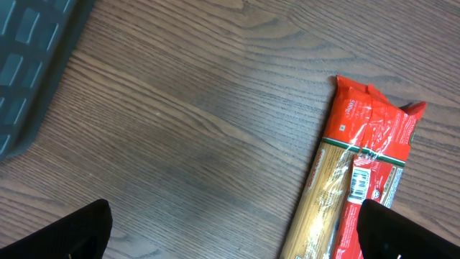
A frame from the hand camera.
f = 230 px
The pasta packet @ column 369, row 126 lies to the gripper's right.
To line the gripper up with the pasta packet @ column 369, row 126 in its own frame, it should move 12.9 centimeters to the right and 2.0 centimeters down.
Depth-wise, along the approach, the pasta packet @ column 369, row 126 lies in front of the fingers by 12.5 centimeters.
